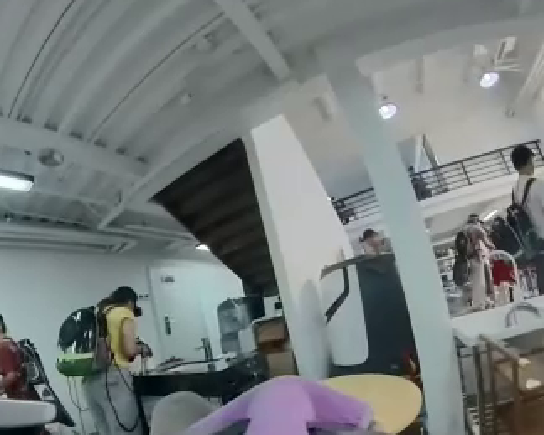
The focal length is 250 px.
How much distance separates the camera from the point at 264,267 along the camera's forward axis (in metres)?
3.71

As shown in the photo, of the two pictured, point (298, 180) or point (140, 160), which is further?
point (298, 180)

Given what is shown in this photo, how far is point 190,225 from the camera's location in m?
3.24

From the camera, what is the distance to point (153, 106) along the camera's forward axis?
200.4 cm

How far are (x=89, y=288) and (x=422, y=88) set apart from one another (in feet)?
23.90

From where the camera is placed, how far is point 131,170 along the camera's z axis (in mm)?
2389

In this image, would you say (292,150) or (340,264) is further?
(292,150)

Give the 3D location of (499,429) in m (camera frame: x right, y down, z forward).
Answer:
(0.952, 0.775, 0.561)

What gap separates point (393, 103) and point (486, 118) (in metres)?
2.46

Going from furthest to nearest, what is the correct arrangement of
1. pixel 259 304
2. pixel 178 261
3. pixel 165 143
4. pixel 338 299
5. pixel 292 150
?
1. pixel 178 261
2. pixel 292 150
3. pixel 259 304
4. pixel 165 143
5. pixel 338 299

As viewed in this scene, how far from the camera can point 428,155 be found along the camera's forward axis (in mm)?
6282

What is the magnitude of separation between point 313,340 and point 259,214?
172.7 cm

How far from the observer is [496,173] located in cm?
500.8

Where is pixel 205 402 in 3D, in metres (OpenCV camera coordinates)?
(-0.351, 0.906, 1.021)

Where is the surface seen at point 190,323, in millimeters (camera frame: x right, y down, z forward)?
(-1495, 1834, 4141)

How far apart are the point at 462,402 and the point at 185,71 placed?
2.74 metres

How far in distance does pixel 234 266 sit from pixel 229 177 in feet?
4.80

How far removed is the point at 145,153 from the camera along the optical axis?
246.6cm

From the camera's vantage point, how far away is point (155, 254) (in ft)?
13.65

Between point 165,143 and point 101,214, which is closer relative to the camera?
point 165,143

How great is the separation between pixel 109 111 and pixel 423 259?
242.7 centimetres

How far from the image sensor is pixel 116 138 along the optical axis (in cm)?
216.0

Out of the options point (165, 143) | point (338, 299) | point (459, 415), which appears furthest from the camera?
point (165, 143)
